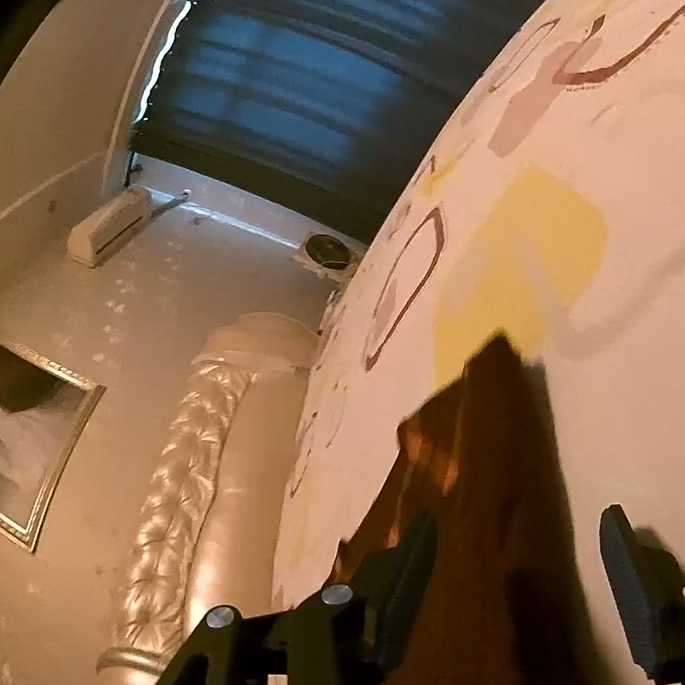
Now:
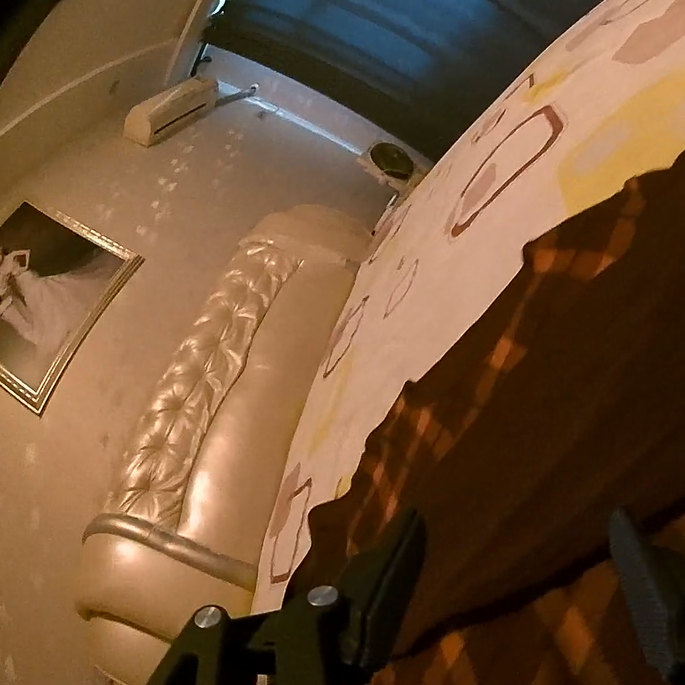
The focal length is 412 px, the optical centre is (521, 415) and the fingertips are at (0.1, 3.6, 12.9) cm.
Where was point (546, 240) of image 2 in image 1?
[414, 423]
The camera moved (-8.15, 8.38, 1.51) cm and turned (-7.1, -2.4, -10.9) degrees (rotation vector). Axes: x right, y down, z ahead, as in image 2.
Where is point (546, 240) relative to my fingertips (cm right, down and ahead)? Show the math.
In image 1: (414, 423)
Lens distortion: too large to triangulate
Depth ≈ 28.9 cm
Right of the camera ≈ 1.9 cm
Down from the camera ≈ -13.1 cm
From the fingertips = (right, down, depth) - fingertips = (1.9, -13.1, 28.9) - (0.1, 3.6, 12.9) = (1.8, -16.7, 16.0) cm
Would closing now pinch that exact spot? no
